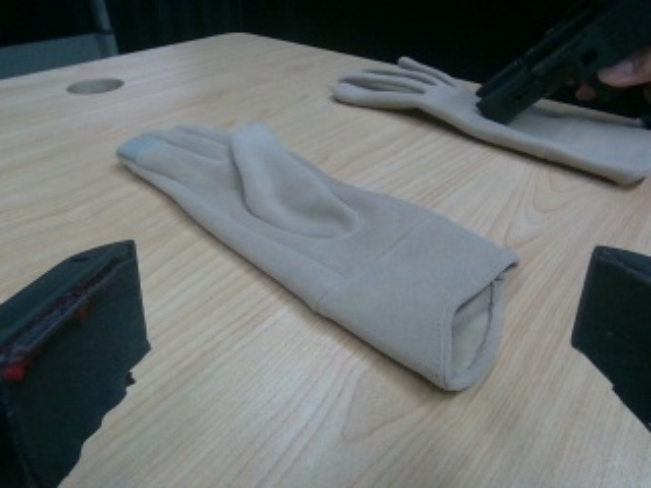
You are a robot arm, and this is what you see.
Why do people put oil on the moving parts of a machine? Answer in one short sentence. Oil reduces friction and wear between the moving parts.
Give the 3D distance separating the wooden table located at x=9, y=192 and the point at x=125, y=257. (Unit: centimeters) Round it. ~23 cm.
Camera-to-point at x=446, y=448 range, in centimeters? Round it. ~14 cm.
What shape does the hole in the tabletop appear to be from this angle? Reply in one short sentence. The hole looks oval from this angle.
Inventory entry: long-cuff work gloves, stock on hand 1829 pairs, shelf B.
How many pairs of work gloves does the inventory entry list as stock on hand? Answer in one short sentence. The entry lists 1829 pairs in stock.
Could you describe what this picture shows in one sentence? Two beige gloves lie on a light wooden table, with black gripper jaws at the sides of the view and another black device over the farther glove.
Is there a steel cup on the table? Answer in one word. No
